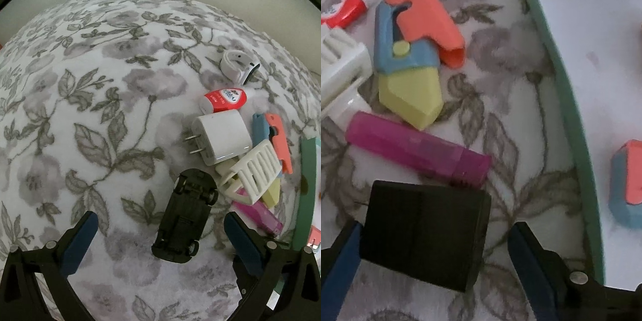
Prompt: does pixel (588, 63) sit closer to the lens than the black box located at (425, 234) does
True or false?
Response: false

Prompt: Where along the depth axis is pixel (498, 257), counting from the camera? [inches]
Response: 4.9 in

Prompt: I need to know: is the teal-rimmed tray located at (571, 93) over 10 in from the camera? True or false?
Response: false

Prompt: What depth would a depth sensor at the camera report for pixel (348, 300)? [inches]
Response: 4.6 in

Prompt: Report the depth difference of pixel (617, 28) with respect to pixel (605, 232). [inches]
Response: 1.2 in

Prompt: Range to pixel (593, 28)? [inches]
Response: 6.0 in

